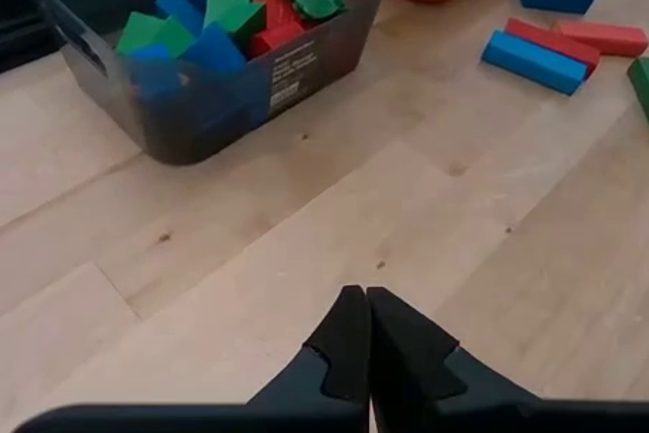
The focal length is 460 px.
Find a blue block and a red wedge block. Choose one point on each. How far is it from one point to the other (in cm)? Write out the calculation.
Blue block: pixel (553, 70), depth: about 34.5 cm
Red wedge block: pixel (553, 41), depth: about 36.4 cm
Offset in the image plane: about 3.1 cm
Depth offset = 36.4 - 34.5 = 1.9 cm
Total distance = sqrt(offset in the image plane^2 + depth offset^2) = sqrt(3.1^2 + 1.9^2) = 3.6 cm
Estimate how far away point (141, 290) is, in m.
0.233
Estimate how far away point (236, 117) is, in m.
0.274
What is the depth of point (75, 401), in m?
0.202
